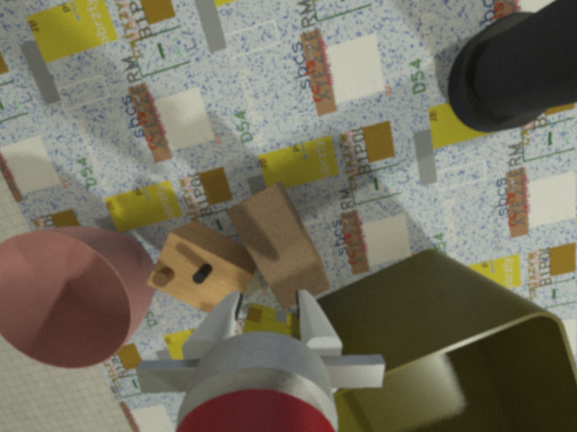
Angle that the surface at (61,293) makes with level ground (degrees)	70
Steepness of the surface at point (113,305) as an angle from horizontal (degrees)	0
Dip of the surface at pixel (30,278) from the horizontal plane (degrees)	77
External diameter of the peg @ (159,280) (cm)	1.3
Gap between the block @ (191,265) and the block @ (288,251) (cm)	1.2
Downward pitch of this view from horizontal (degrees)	80
